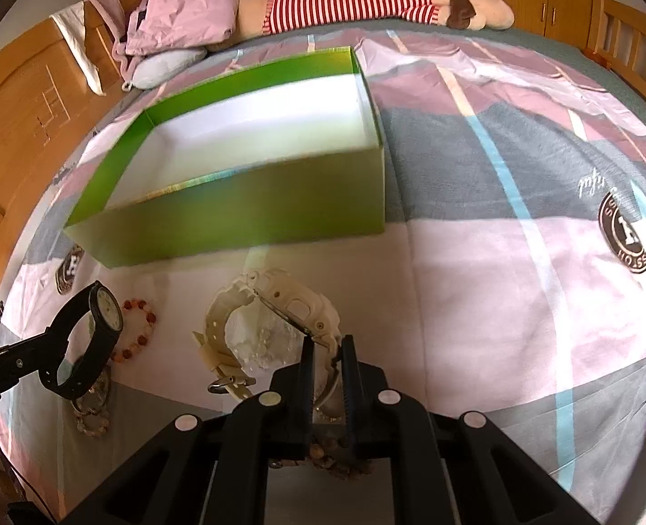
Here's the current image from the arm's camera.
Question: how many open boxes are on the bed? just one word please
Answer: one

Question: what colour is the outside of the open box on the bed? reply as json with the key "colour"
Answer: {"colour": "green"}

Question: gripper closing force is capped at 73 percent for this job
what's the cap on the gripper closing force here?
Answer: the gripper closing force is capped at 73 percent.

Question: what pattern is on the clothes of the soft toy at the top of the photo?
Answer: it has red and white stripes.

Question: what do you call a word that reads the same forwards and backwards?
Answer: a word like that is called a palindrome.

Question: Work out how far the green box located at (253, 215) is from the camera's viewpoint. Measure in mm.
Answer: 172 mm

